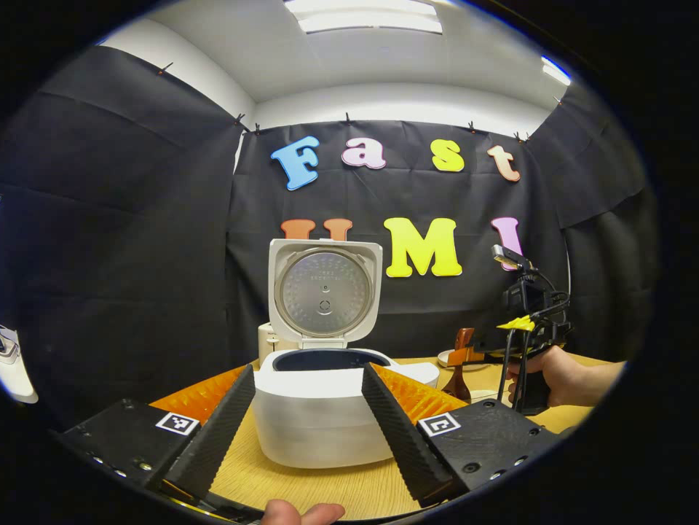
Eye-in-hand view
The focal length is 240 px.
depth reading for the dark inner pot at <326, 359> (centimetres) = 42.3
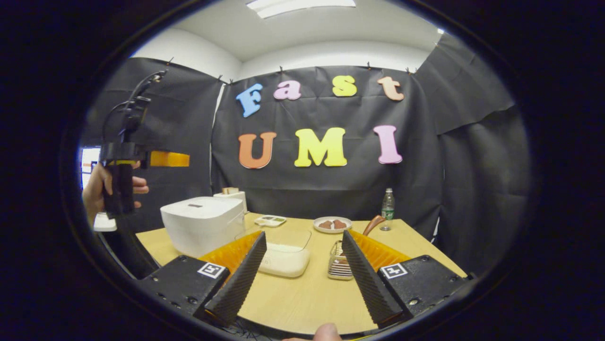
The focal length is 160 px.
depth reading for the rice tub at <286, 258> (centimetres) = 31.2
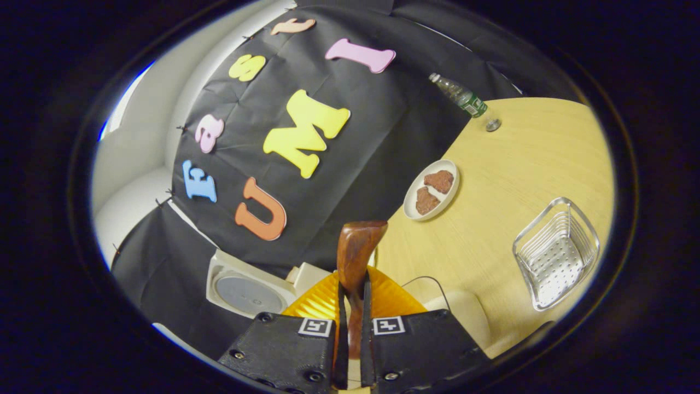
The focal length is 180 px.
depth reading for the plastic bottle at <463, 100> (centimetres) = 30.2
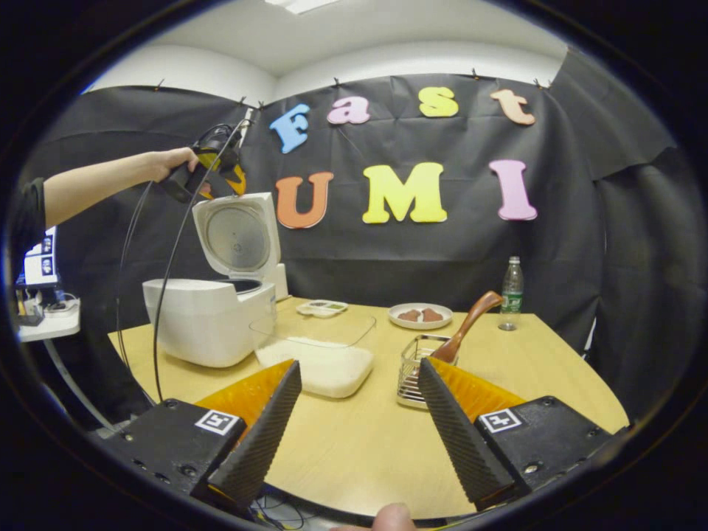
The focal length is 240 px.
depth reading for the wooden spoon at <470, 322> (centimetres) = 31.8
